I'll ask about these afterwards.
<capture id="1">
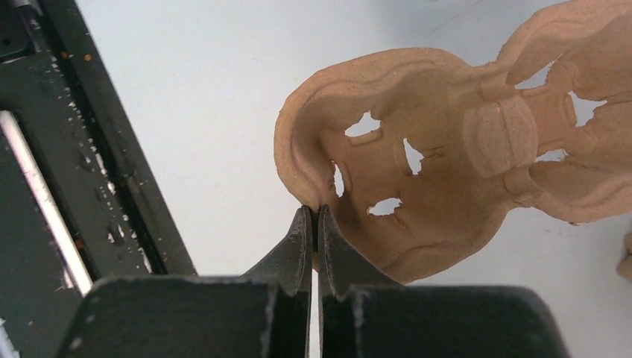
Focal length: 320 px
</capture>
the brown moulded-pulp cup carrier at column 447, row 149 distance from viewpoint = 16.3 cm
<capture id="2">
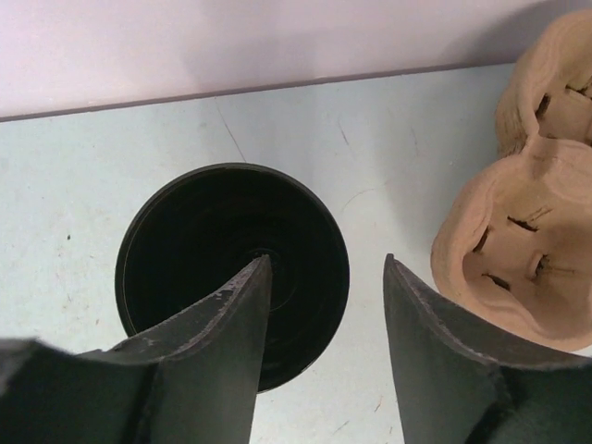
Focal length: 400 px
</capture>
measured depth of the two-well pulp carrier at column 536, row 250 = 26.2 cm
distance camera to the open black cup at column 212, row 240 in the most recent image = 19.0 cm
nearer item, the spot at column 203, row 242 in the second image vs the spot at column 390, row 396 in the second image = the spot at column 203, row 242 in the second image
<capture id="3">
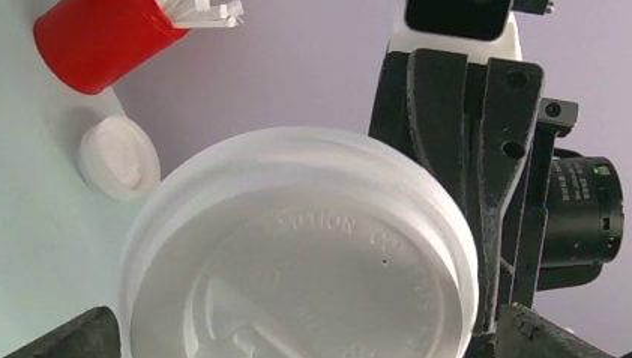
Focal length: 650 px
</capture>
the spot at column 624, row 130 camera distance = 70.8 cm
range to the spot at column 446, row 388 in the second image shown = 6.9 cm
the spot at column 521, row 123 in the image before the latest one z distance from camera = 23.8 cm
